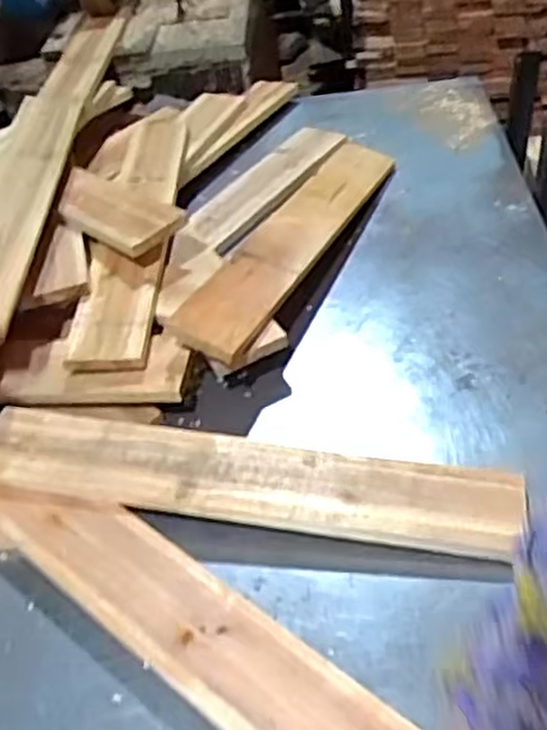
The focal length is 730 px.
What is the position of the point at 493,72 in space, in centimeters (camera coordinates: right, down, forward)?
(56.5, -75.1, 184.7)

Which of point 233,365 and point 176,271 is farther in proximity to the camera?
point 176,271

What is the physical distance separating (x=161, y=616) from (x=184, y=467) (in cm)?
13.3

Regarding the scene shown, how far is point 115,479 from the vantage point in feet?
2.107

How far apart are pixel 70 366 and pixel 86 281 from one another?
4.37 inches

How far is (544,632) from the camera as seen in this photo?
0.365 m

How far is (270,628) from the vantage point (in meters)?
0.550

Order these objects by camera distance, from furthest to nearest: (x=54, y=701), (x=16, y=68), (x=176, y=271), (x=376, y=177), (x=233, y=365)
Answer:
(x=16, y=68)
(x=376, y=177)
(x=176, y=271)
(x=233, y=365)
(x=54, y=701)

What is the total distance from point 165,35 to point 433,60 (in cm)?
90.3

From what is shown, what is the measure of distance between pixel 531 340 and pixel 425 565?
0.291 m

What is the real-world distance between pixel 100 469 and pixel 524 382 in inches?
16.08

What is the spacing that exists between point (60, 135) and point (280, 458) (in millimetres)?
625

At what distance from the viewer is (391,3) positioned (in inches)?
70.40

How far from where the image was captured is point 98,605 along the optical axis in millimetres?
572

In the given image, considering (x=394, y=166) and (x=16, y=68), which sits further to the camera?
(x=16, y=68)

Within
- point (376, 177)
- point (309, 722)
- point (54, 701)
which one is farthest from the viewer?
point (376, 177)

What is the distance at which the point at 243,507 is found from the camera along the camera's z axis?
0.616 m

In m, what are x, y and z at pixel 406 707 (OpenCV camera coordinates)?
(0.091, 0.234, 0.510)

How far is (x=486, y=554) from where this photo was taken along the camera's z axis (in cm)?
58.1

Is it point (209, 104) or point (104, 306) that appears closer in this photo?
point (104, 306)

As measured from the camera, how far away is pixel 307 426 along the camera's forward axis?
2.302 feet

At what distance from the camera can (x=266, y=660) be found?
53.2cm

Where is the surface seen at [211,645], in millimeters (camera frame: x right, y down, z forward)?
(-45, 203, 540)
